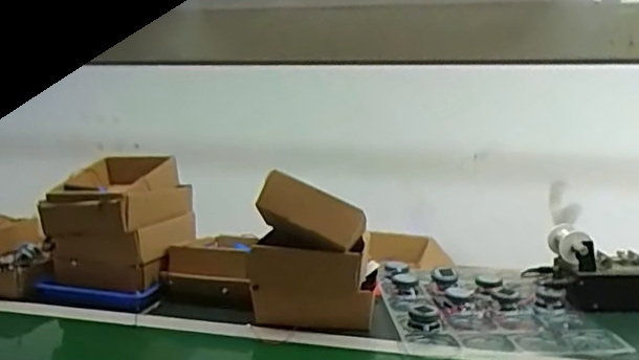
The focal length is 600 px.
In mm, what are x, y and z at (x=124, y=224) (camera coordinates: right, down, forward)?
(-363, 83, 1106)

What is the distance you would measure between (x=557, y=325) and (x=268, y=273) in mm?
509

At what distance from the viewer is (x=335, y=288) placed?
100.3 cm

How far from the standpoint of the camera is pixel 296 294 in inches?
39.75

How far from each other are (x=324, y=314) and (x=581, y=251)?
0.492 metres

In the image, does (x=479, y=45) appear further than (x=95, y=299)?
No

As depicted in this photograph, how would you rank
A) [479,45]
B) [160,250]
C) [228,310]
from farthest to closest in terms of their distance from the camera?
[160,250], [228,310], [479,45]

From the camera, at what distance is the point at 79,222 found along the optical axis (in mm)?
1136

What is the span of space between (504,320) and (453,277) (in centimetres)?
16.9

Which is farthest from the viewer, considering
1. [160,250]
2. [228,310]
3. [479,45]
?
[160,250]

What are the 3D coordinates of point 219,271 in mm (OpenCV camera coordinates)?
(-185, 170, 1102)

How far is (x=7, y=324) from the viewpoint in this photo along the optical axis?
3.693ft

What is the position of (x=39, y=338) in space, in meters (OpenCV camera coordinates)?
(-0.537, 0.304, 1.142)

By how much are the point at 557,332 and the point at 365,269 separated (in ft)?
1.147

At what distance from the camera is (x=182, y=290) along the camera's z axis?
1.135 m

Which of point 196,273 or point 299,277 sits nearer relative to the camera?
point 299,277

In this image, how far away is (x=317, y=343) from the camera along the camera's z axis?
3.202 feet

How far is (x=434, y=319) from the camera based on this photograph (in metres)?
1.015

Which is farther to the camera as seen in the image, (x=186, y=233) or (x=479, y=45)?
(x=186, y=233)

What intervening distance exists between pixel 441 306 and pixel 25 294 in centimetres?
77.8

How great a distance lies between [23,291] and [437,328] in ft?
2.510

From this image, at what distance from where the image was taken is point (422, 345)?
958 millimetres

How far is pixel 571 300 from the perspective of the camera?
1127mm
